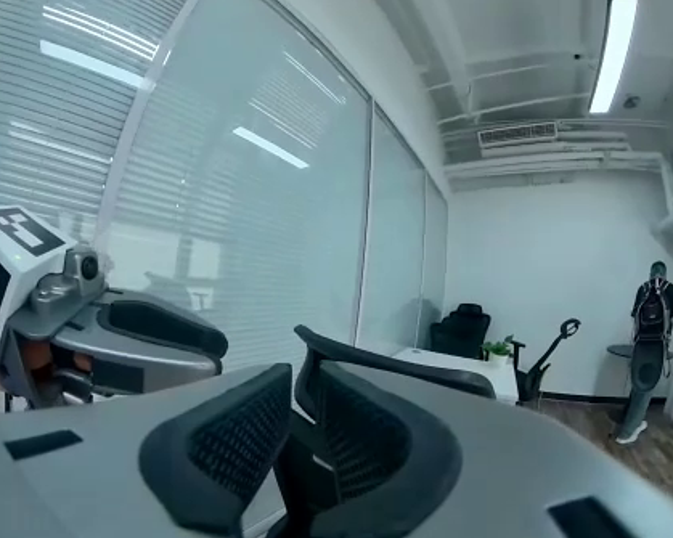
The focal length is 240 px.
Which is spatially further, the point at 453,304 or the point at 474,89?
the point at 453,304

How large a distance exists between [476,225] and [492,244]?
315 millimetres

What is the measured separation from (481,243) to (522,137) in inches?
53.72

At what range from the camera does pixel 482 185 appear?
2.866 m

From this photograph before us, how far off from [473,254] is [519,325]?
3.330 ft

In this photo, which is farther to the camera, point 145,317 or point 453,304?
point 453,304

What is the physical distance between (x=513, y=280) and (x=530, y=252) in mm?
384

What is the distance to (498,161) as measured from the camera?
2463mm

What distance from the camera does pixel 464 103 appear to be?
2.166 meters

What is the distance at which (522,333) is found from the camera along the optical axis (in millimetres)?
2514

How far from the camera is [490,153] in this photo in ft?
8.173

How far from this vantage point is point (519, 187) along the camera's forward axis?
2608mm

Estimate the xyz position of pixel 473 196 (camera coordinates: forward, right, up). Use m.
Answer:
(2.932, 1.815, 0.909)

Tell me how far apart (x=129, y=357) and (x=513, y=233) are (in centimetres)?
344.7

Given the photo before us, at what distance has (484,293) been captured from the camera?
2804 mm

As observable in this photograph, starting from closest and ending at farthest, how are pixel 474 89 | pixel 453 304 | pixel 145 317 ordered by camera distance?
pixel 145 317
pixel 474 89
pixel 453 304

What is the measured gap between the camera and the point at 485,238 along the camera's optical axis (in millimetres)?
2830

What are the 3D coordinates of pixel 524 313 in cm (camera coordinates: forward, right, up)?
(252.7, 220.4, -56.3)

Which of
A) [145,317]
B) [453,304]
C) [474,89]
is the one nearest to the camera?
[145,317]

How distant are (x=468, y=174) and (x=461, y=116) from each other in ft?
2.341

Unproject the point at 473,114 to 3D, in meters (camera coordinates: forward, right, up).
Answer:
(2.305, 1.618, 1.711)

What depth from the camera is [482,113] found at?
2.277 meters
